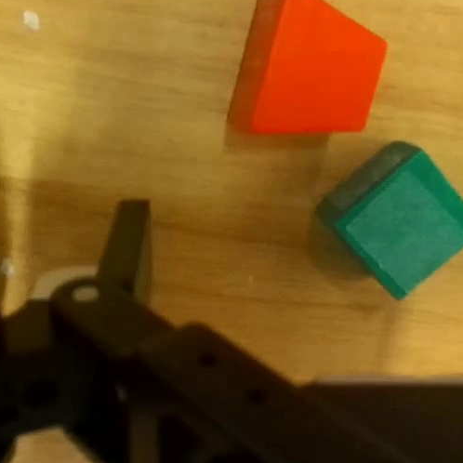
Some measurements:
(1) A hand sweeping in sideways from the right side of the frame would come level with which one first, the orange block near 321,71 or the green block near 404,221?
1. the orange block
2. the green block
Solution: 2.
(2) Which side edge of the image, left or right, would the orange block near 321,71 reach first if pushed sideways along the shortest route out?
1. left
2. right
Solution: 2.
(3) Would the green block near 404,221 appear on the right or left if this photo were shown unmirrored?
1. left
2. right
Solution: 2.
